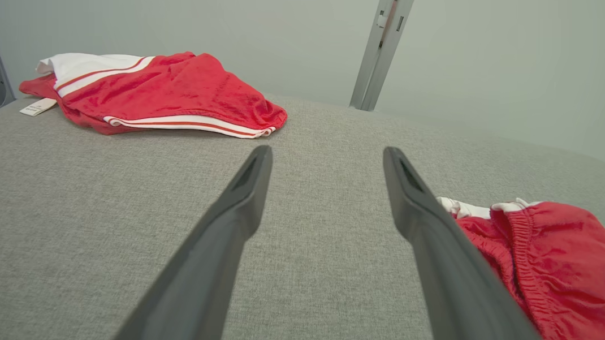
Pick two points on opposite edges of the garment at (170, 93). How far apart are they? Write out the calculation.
Real span ≈ 30.8 cm
Edge pixels: (19, 90), (263, 96)
Apparent span = √((263 − 19)² + (96 − 90)²) = 244 px
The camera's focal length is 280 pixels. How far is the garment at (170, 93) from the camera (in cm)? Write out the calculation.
Distance = focal length × real span ÷ apparent span = 280 × 30.8 ÷ 244 = 35.3 cm
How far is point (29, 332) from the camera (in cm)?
14.2
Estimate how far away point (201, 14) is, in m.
0.67
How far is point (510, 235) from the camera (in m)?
0.22
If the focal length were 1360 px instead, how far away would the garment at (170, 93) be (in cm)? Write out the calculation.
Distance = focal length × real span ÷ apparent span = 1360 × 30.8 ÷ 244 = 171.7 cm
